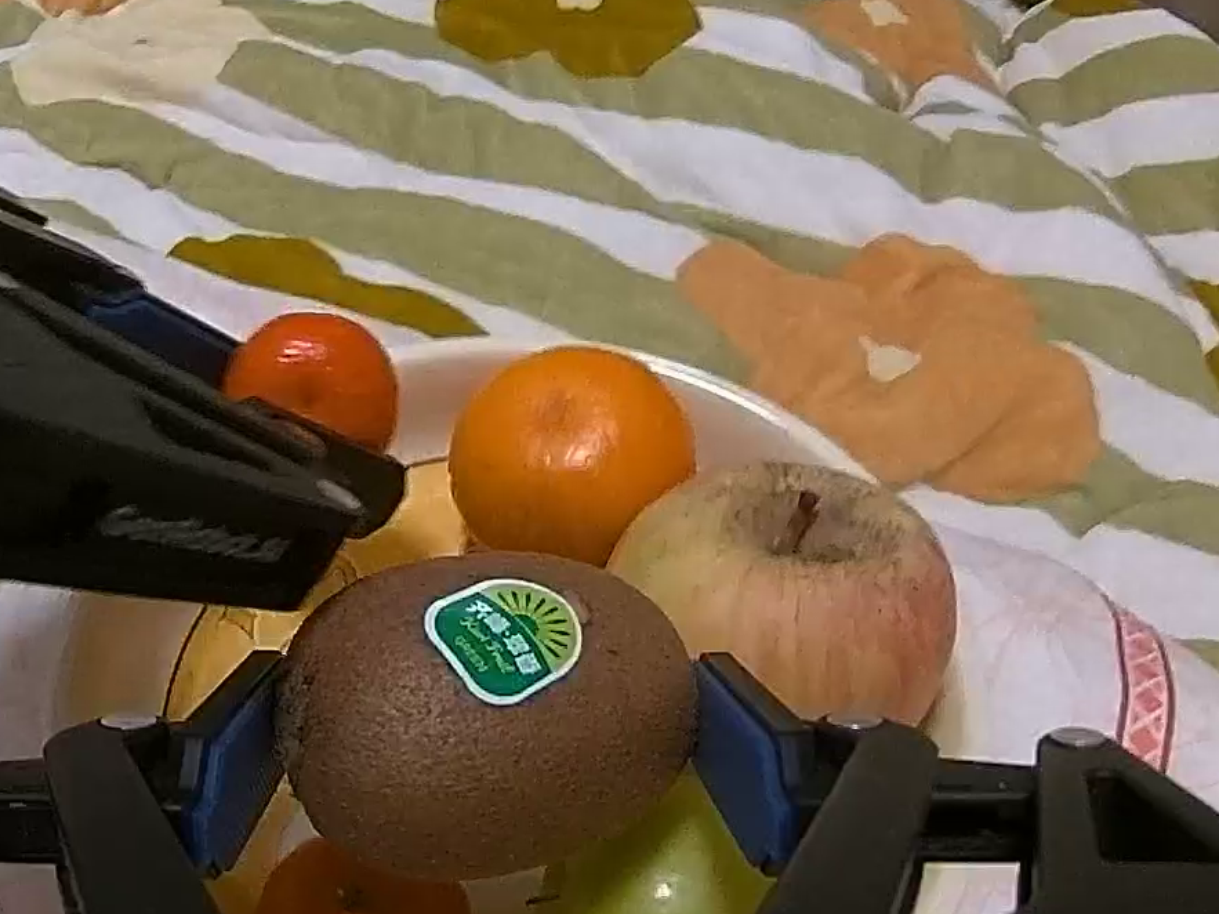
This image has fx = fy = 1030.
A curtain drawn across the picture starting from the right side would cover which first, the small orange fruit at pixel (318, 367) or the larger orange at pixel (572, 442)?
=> The larger orange.
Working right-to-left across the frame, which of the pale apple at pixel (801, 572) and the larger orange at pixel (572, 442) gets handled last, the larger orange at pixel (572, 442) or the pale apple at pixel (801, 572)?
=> The larger orange.
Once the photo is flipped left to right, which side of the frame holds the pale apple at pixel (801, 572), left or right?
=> Left.
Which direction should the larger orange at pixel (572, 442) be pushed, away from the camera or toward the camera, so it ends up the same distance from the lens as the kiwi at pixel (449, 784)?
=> Toward the camera.
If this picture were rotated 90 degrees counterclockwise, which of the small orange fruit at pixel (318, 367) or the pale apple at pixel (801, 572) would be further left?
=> The small orange fruit.
